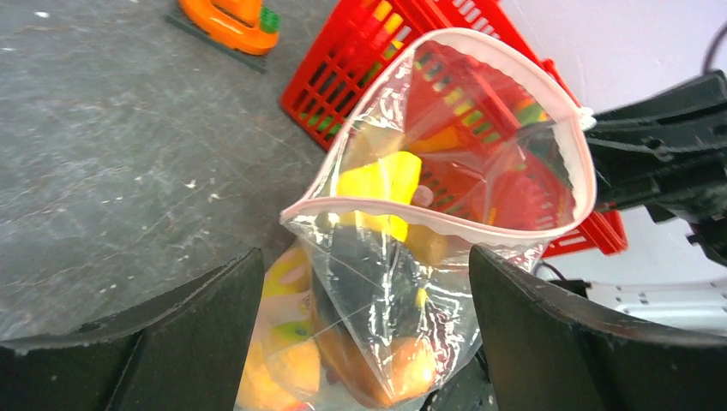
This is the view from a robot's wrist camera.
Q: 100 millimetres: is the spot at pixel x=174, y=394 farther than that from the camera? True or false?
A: false
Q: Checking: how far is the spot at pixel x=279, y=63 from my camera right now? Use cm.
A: 53.5 centimetres
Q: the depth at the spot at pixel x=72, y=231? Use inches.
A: 11.3 inches
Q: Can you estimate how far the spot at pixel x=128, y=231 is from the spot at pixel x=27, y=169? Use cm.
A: 8.3 centimetres
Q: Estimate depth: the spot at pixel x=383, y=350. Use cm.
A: 17.3 centimetres
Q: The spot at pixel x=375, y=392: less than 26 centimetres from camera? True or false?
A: true
